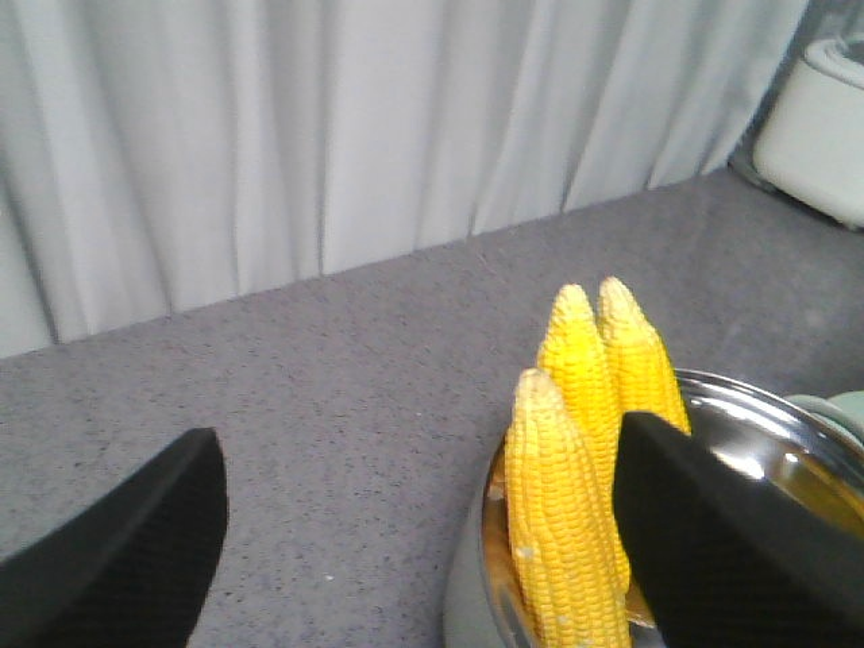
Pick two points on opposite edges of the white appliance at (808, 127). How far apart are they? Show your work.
Real span ≈ 17.8 cm
Edges: (808, 47), (808, 203)
Span in pixels = 203 - 47 = 156 px
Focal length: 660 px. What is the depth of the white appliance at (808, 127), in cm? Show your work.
Distance = focal length * real span / span in pixels = 660 * 17.8 / 156 = 75.3 cm
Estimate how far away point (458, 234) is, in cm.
74.7
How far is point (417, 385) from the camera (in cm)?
57.6
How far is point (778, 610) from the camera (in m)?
0.067
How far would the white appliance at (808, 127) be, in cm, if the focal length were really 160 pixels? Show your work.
Distance = focal length * real span / span in pixels = 160 * 17.8 / 156 = 18.3 cm
